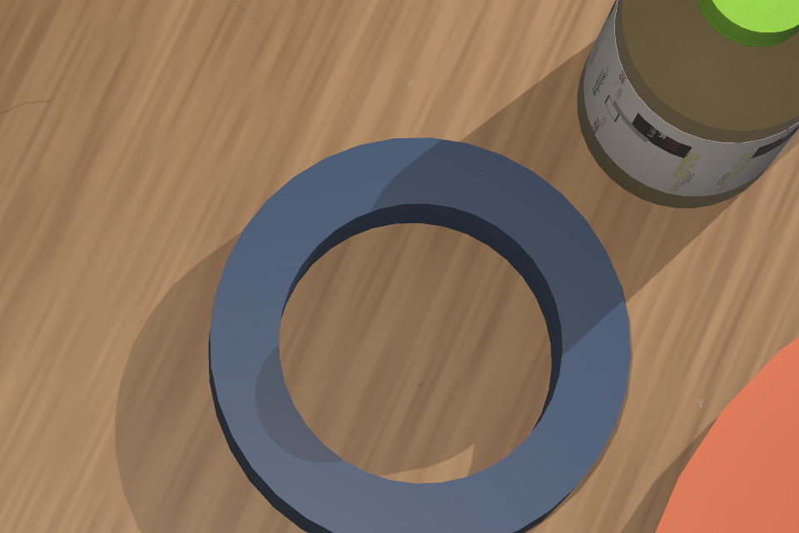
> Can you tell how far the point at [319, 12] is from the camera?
Approximately 91.2 cm.
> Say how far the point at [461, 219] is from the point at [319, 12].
Approximately 7.4 cm.
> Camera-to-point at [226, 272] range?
87.0 cm, roughly.
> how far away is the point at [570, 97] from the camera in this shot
Depth: 91.2 cm.
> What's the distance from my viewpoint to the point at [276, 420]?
I'd say 86.3 cm.
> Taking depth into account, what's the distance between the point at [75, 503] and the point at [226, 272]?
It's about 7.5 cm.
